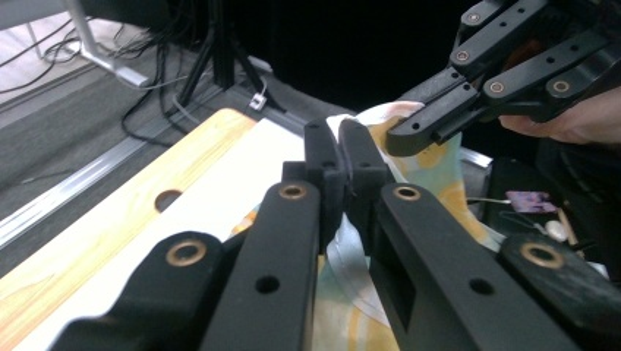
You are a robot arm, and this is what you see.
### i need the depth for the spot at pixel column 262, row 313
I'd estimate 4.6 cm.

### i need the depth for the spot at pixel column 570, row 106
I'd estimate 14.7 cm.

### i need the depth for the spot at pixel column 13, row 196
I'd estimate 110.7 cm.

